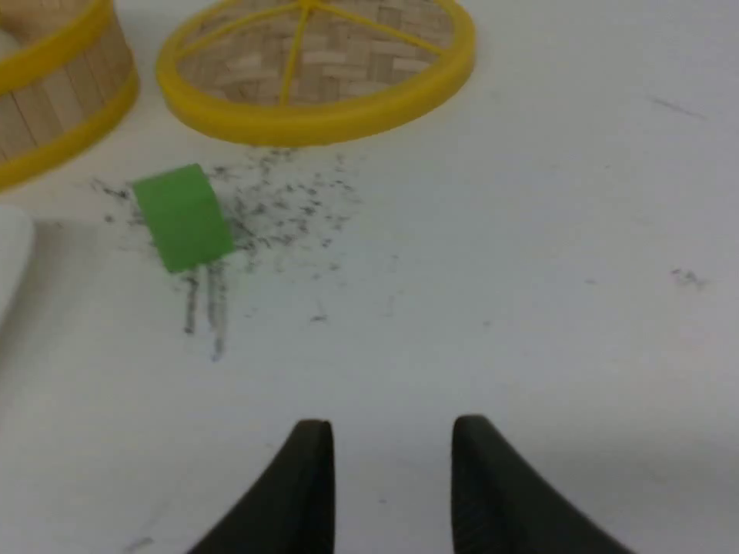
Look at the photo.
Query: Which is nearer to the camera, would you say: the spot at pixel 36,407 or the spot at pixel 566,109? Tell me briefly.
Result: It's the spot at pixel 36,407.
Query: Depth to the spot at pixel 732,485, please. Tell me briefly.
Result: Its depth is about 8.4 inches.
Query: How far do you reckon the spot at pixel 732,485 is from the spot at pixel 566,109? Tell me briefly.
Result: Just about 8.3 inches.
